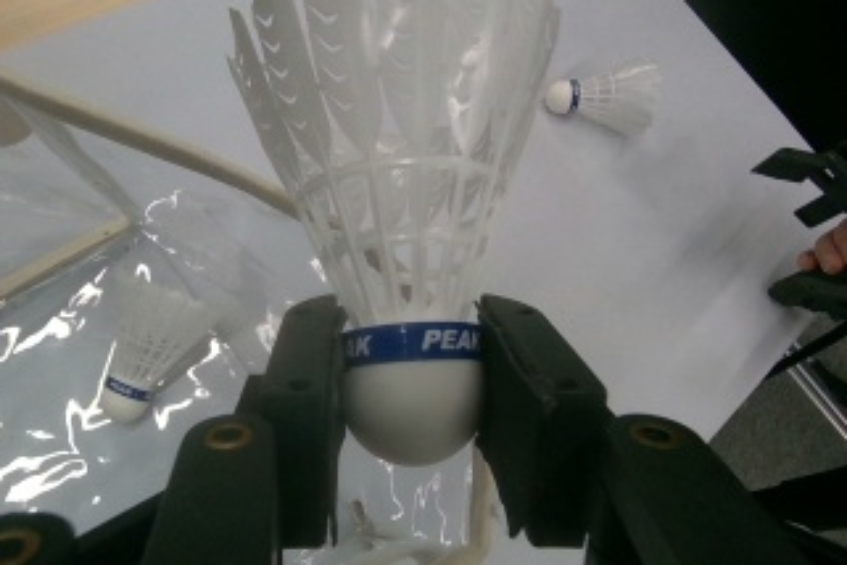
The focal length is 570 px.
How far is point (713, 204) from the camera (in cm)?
49.3
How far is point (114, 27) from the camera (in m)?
0.386
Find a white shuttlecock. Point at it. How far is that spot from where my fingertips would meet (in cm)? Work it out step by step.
Where the fingertips would meet: pixel (403, 347), depth ≈ 11.4 cm
White shuttlecock: pixel (610, 99), depth ≈ 44.7 cm
Forward = object depth - fingertip depth = 44.7 - 11.4 = 33.3 cm
Right of the fingertips ≈ 19.2 cm
Down from the fingertips ≈ -17.3 cm
Distance = sqrt(forward^2 + right^2 + down^2) = sqrt(33.3^2 + 19.2^2 + (-17.3)^2) = 42.2 cm
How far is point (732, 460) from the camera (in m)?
1.260
